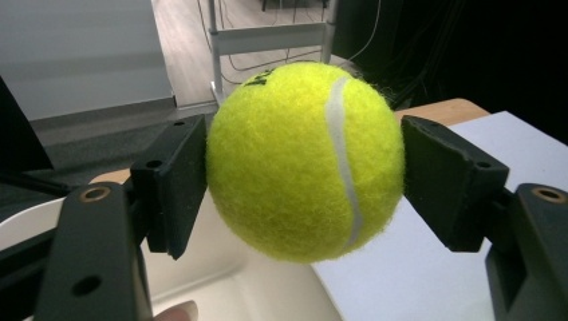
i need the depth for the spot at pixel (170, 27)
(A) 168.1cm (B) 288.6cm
B
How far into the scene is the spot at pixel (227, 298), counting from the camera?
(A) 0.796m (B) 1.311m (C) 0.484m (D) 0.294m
D
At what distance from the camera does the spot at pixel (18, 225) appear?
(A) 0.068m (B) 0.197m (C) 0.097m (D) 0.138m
B
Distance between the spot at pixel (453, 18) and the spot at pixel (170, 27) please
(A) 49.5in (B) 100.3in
B
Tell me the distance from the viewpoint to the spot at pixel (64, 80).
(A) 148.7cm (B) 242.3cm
A
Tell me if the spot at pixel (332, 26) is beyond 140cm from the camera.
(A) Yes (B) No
A
